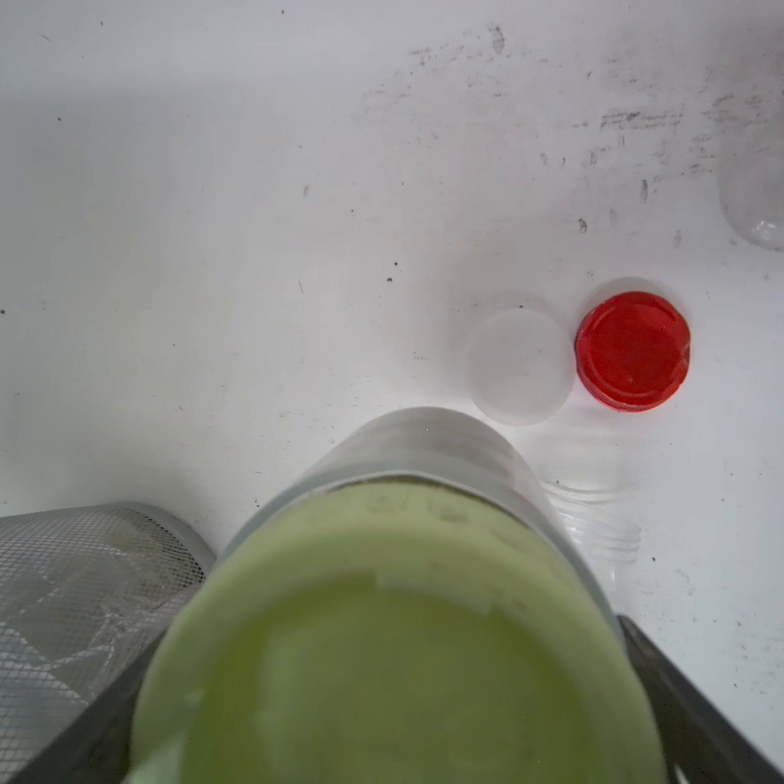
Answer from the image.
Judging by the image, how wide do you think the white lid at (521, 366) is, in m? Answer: Approx. 0.065 m
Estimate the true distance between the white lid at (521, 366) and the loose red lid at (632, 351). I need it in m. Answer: Approx. 0.062 m
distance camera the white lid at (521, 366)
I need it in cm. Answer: Approx. 27.1 cm
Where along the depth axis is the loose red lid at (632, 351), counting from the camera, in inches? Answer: Approx. 10.0 in
